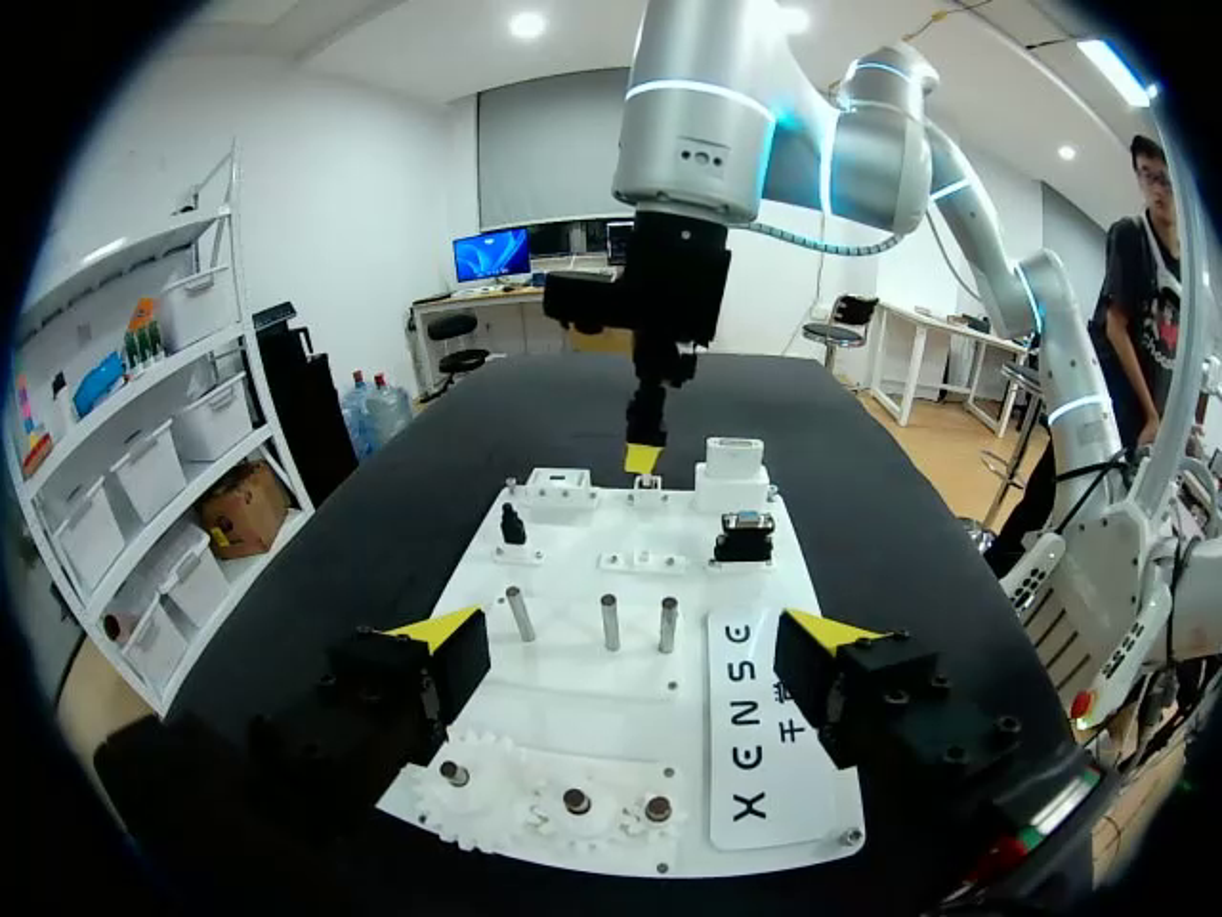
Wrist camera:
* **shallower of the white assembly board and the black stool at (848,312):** the white assembly board
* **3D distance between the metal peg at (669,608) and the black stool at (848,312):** 2.209 meters
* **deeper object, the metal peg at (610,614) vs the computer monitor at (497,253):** the computer monitor
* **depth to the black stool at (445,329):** 2.065 meters
